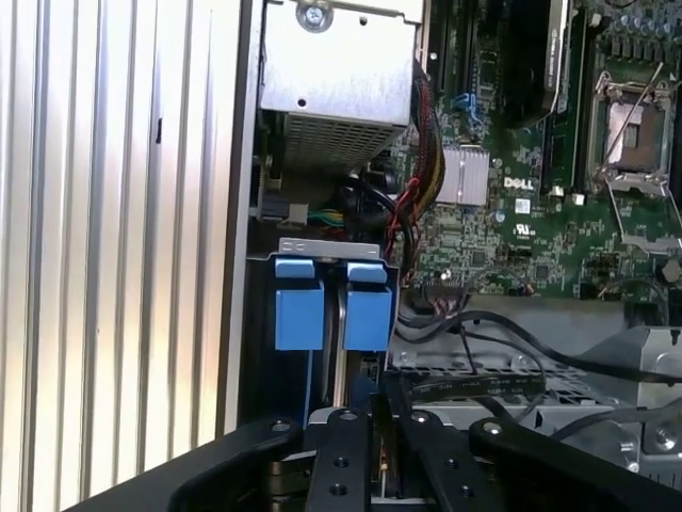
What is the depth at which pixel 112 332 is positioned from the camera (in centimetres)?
31.4

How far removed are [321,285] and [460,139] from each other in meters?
0.21

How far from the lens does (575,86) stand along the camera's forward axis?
326 mm

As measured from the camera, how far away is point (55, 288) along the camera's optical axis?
305 millimetres

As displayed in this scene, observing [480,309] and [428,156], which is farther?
[480,309]

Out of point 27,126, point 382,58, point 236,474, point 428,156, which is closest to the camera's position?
point 236,474

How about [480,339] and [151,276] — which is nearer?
[151,276]

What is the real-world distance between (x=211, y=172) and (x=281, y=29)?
17.7 centimetres

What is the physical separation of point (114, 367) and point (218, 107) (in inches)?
8.38

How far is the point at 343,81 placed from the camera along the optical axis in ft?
0.56

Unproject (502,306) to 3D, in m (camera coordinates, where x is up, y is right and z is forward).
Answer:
(-0.038, 0.138, 0.358)

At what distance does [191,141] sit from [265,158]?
0.16m

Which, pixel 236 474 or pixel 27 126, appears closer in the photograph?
pixel 236 474

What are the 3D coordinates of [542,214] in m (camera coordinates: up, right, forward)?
(0.039, 0.168, 0.348)

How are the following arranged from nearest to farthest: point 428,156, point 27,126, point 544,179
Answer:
point 428,156
point 27,126
point 544,179

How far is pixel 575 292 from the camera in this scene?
359mm

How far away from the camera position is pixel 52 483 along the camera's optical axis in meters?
0.31

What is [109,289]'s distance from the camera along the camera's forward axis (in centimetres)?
31.3

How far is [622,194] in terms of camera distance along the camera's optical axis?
0.36 m

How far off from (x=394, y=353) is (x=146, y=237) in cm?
21.3

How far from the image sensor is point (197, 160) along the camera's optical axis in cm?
32.3

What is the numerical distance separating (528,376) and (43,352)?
36.2 centimetres

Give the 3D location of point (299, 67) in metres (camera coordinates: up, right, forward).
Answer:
(0.078, -0.016, 0.168)
